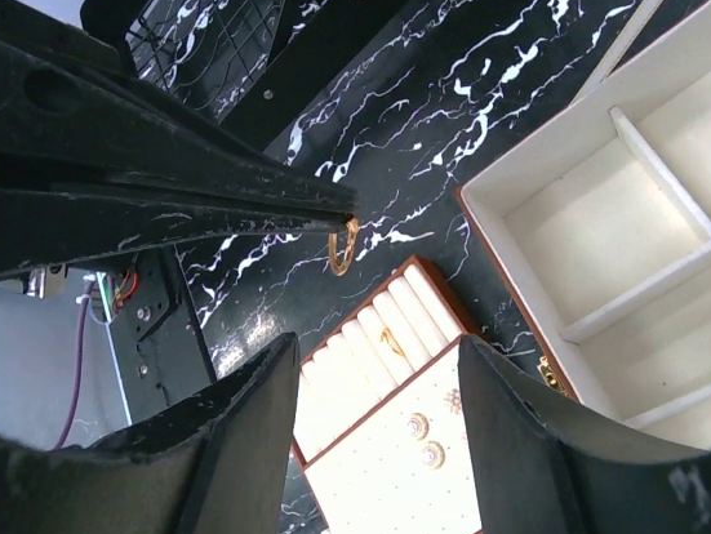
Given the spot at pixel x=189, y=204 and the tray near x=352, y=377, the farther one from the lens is the tray near x=352, y=377.
